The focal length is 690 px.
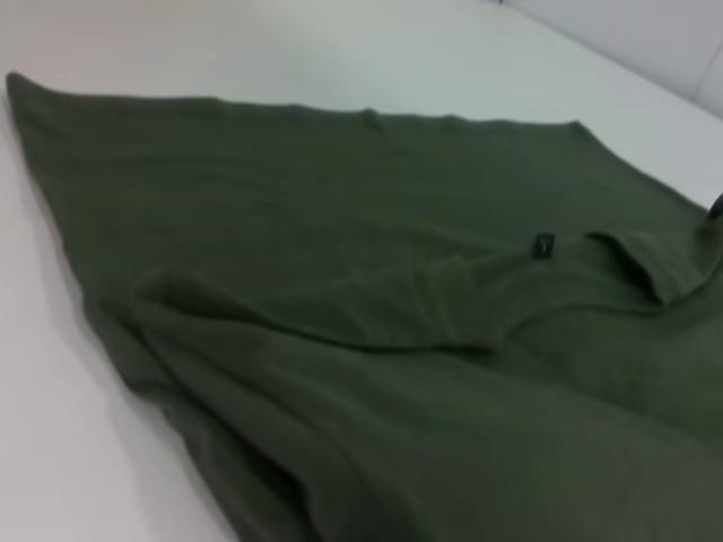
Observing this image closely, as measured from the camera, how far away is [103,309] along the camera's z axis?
289mm

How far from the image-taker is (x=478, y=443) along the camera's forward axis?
0.278 meters

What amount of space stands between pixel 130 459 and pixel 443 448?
4.57 inches

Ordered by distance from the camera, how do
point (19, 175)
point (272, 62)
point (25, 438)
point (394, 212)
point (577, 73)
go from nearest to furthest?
point (25, 438) → point (19, 175) → point (394, 212) → point (272, 62) → point (577, 73)

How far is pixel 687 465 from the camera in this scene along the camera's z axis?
0.988 ft

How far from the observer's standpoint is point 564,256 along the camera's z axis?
1.447ft

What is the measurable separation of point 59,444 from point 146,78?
347mm

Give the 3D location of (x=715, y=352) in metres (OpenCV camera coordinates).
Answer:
(0.203, 0.044, 0.391)

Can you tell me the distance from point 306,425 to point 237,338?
5.4 cm

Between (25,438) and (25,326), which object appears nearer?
(25,438)

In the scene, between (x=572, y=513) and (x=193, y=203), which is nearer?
(x=572, y=513)

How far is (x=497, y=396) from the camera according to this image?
0.306 metres

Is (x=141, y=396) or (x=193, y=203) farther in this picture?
(x=193, y=203)

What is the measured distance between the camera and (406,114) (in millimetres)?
593

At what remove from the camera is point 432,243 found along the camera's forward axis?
16.28 inches

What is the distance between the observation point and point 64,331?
277 millimetres

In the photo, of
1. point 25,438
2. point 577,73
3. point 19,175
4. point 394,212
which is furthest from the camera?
point 577,73

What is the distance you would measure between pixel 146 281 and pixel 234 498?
11.8 cm

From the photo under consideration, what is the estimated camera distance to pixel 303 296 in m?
0.334

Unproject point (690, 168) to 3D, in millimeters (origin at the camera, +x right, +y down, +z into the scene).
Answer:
(328, -104, 678)

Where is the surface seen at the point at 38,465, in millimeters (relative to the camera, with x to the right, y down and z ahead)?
(-101, 61, 223)

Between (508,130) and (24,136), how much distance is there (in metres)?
0.407

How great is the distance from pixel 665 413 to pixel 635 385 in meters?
0.019
